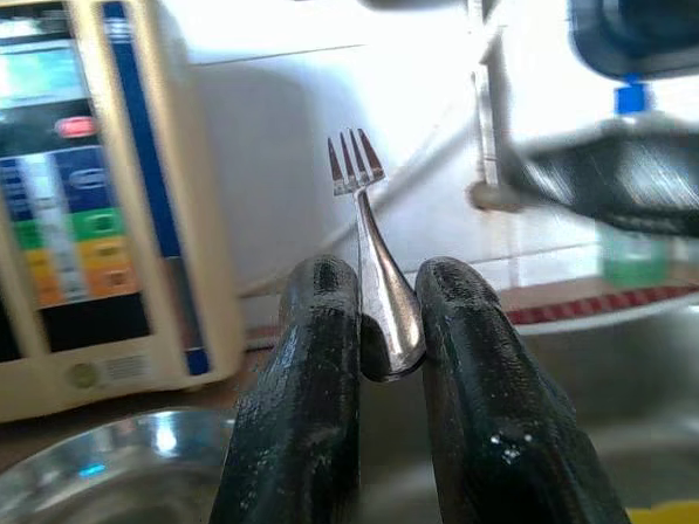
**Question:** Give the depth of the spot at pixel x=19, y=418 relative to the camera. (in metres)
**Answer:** approx. 0.328 m

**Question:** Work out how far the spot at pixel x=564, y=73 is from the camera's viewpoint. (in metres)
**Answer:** approx. 0.491 m

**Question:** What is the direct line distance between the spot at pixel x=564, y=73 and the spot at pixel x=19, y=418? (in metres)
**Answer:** approx. 0.579 m

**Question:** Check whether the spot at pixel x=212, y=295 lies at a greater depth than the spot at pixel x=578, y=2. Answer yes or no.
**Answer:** no

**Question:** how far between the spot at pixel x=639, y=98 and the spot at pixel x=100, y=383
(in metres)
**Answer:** approx. 0.536 m

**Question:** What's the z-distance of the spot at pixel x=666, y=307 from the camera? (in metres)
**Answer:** approx. 0.434 m

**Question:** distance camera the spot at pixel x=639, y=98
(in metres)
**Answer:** approx. 0.450 m

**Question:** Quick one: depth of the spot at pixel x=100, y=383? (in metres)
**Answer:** approx. 0.332 m

